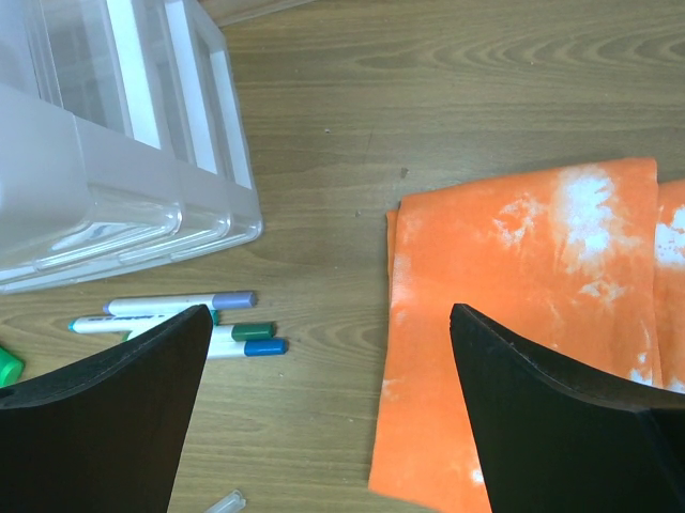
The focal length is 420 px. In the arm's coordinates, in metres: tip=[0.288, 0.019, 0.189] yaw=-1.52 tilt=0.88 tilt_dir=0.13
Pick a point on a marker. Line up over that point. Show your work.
Marker: at (225, 299)
Where the gripper would land: (361, 285)
Offset right in the image ≈ -0.106 m
Offset up in the image ≈ -0.010 m
Image right, in the arm's axes = (cos(yaw), sin(yaw)) = (cos(-1.52), sin(-1.52)) = (0.051, -0.999)
Image up, in the arm's axes = (-sin(yaw), cos(yaw)) = (0.999, 0.051)
Move = offset right * image right + offset up * image up = -0.106 * (0.051, -0.999) + (-0.010) * (0.999, 0.051) = (-0.015, 0.105) m
Target = tip + move = (0.288, 0.019) + (-0.015, 0.105) = (0.273, 0.124) m
Length of the move = sqrt((-0.015)^2 + 0.105^2) = 0.106 m
Lined up to begin with (within 0.02 m)? 0.106 >= 0.02, so no
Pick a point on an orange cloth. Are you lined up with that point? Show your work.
Orange cloth: at (546, 250)
Where the gripper would land: (361, 285)
Offset right in the image ≈ 0.124 m
Offset up in the image ≈ 0.024 m
Image right, in the arm's axes = (cos(yaw), sin(yaw)) = (cos(-1.52), sin(-1.52)) = (0.051, -0.999)
Image up, in the arm's axes = (-sin(yaw), cos(yaw)) = (0.999, 0.051)
Move = offset right * image right + offset up * image up = 0.124 * (0.051, -0.999) + 0.024 * (0.999, 0.051) = (0.030, -0.123) m
Target = tip + move = (0.288, 0.019) + (0.030, -0.123) = (0.318, -0.104) m
Length of the move = sqrt(0.030^2 + (-0.123)^2) = 0.127 m
Lined up (within 0.02 m)? 0.127 >= 0.02, so no
